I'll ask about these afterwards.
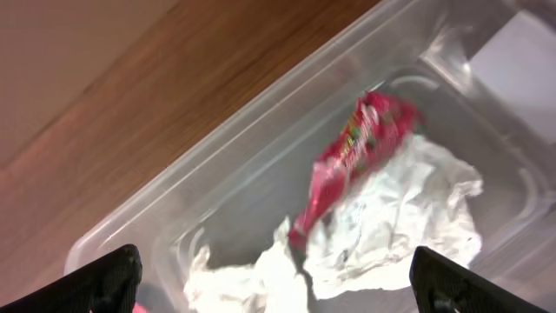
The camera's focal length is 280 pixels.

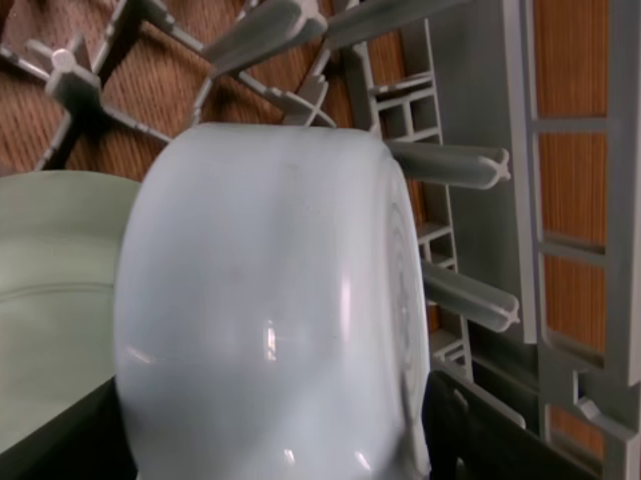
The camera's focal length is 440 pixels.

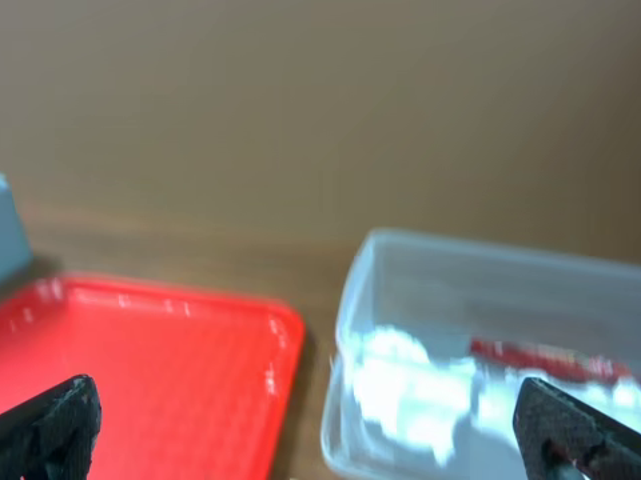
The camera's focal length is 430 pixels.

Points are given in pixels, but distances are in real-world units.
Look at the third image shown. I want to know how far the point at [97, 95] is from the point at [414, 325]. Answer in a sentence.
I get 54.0 cm.
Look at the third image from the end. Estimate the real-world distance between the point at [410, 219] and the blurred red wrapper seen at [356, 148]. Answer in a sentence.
That's roughly 7.0 cm.
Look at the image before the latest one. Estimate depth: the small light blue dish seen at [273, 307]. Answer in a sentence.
The camera is 7.4 cm from the small light blue dish seen at [273, 307].
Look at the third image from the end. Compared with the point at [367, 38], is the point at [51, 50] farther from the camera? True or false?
True
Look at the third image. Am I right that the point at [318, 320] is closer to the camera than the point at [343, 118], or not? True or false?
True
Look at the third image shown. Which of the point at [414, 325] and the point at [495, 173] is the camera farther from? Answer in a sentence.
The point at [495, 173] is the more distant one.
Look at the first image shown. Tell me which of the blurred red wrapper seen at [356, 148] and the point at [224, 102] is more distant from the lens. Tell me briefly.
The point at [224, 102], by depth.
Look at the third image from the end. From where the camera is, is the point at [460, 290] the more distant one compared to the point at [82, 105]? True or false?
False
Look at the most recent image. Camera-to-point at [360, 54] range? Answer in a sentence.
The camera is 53.4 cm from the point at [360, 54].
